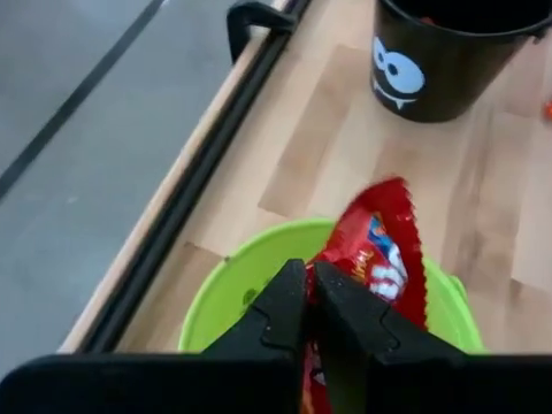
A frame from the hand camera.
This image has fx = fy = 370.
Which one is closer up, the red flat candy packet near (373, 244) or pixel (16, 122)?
the red flat candy packet near (373, 244)
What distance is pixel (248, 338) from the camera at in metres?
around 0.06 m
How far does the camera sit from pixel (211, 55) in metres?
around 1.61 m
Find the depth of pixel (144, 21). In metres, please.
around 1.74 m
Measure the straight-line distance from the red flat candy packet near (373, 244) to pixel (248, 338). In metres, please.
around 0.06 m
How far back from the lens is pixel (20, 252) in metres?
around 1.24 m
